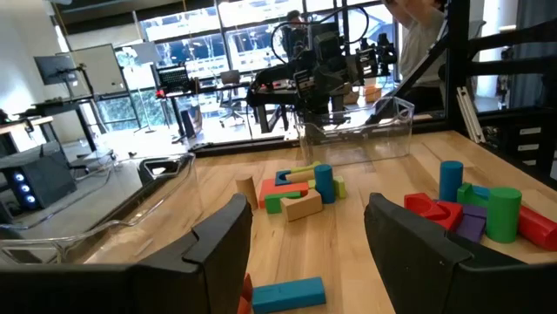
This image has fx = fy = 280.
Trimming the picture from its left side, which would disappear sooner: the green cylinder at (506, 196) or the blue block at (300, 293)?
The blue block.
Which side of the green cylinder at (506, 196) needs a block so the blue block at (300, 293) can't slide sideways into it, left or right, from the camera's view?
Left.
